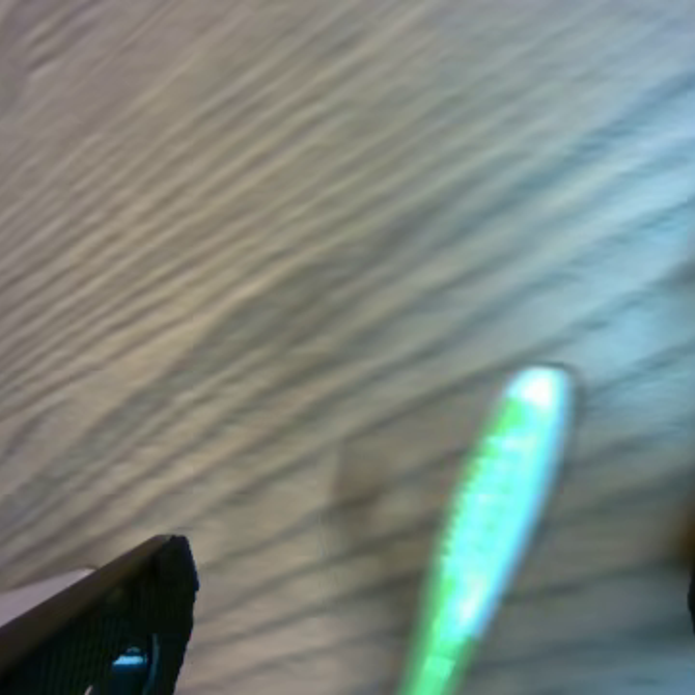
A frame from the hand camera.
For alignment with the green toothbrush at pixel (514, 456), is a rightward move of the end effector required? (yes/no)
yes

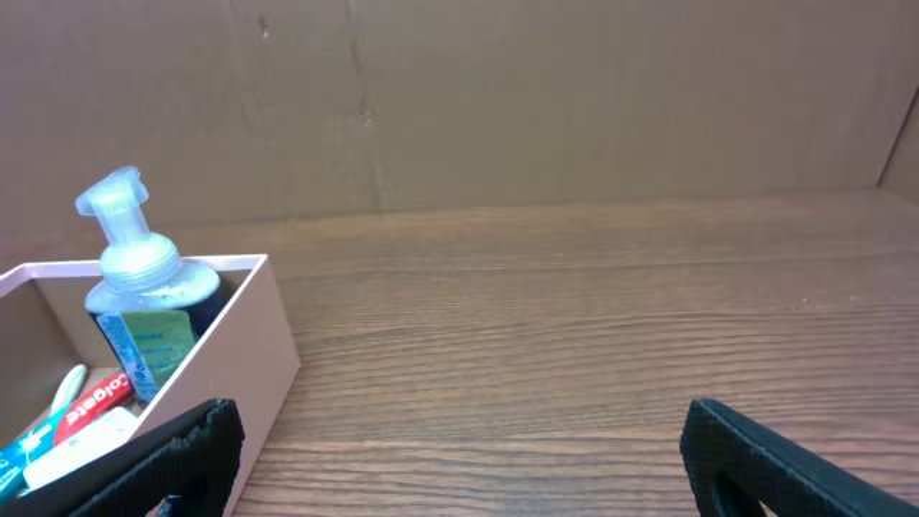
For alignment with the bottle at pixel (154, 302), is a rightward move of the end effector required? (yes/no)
no

